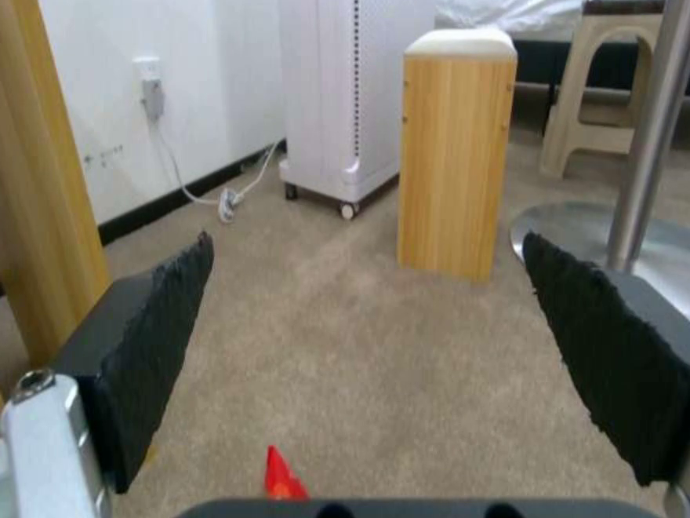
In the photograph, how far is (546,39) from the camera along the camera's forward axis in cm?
193.5

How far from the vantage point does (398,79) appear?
1.324 metres

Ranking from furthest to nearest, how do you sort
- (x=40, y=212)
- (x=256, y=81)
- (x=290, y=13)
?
(x=256, y=81) → (x=290, y=13) → (x=40, y=212)

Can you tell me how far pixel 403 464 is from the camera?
0.608m

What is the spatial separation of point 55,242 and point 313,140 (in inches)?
34.21

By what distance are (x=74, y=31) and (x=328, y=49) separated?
735 millimetres

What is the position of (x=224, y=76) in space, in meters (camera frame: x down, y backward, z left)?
(-0.557, -1.530, 0.490)

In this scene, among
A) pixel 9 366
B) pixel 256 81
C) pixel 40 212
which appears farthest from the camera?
pixel 256 81

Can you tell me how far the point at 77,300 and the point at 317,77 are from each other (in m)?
0.853

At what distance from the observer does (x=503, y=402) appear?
2.293 feet

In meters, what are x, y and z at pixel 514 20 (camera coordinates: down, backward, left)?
(-0.942, -1.988, -0.891)

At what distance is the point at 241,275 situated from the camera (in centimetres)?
103.6

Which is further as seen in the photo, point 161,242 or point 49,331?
point 161,242

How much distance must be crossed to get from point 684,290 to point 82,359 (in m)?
1.197

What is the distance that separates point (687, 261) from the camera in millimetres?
1005

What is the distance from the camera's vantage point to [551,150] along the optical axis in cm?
155.5

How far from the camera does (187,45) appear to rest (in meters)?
1.371

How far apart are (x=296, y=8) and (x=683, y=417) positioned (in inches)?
48.11

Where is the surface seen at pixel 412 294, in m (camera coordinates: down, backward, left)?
(0.066, -0.959, -0.167)

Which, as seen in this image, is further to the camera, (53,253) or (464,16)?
(464,16)

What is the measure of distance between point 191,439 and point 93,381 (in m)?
0.650

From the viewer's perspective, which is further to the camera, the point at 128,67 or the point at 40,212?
the point at 128,67

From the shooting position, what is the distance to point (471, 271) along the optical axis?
0.977 metres
